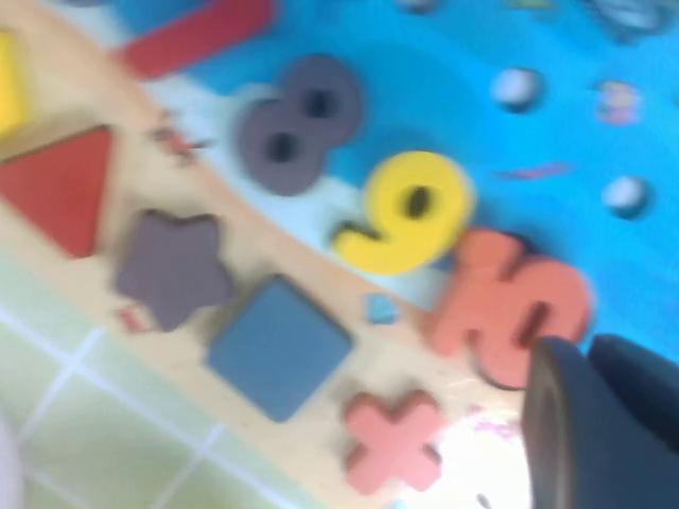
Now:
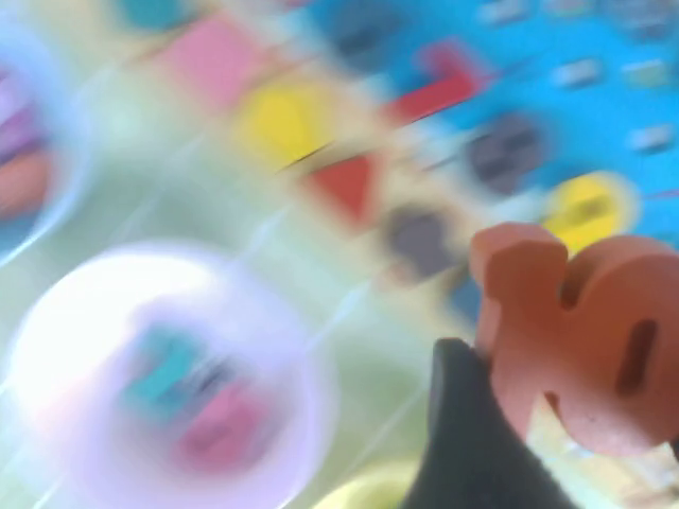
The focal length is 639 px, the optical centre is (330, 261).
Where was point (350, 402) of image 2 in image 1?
[98, 489]
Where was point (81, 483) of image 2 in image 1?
out of view
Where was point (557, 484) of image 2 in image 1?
on the gripper
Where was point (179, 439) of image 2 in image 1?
out of view
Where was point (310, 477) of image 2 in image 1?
out of view
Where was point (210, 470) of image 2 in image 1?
out of view
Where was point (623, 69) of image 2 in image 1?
out of view
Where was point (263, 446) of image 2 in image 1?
out of view
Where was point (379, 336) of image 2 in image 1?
[125, 400]
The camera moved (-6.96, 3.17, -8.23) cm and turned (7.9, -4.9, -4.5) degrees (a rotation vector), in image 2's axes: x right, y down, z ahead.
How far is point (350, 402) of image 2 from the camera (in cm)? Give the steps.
Same point in image 1: (98, 489)
Lens distortion: small
Corrected for the turn = (98, 489) rotated by (-7.9, 4.9, 4.5) degrees = (126, 568)
Parallax in x = 126 − 350 = -224 px
Pixels from centre = 126 − 330 = -204 px
Depth = (focal length × move right − pixels from centre × move ahead) / parallax = (639 × (-6.96) − (-204) × (-8.23)) / (-224) = (-4447.44 − 1678.92) / (-224) = -6126.36 / (-224) = 27.3 cm
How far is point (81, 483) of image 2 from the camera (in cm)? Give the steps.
Same point in image 1: out of view, so can't triangulate
Estimated depth ≈ 28.9 cm
